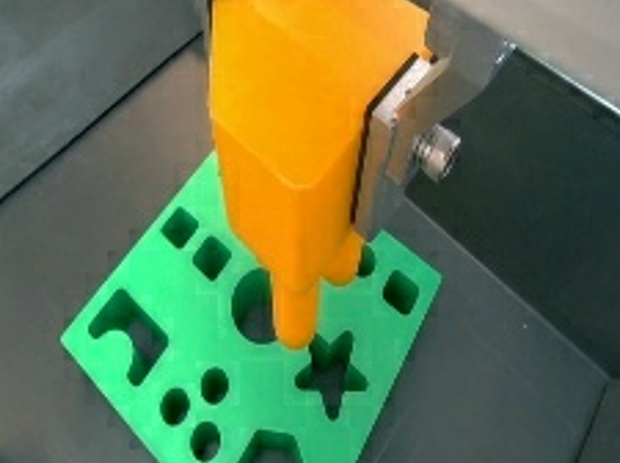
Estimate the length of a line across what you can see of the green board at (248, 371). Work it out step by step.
Real size ≈ 23.9 cm
Edges: (94, 298), (370, 430)
Size in pixels = √((370 - 94)² + (430 - 298)²) = 306 px
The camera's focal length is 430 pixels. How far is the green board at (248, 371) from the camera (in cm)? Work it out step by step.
Depth = focal length · real size / size in pixels = 430 · 23.9 / 306 = 33.6 cm
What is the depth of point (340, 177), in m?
0.115
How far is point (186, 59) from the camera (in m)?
0.558
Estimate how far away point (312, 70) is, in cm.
12.2
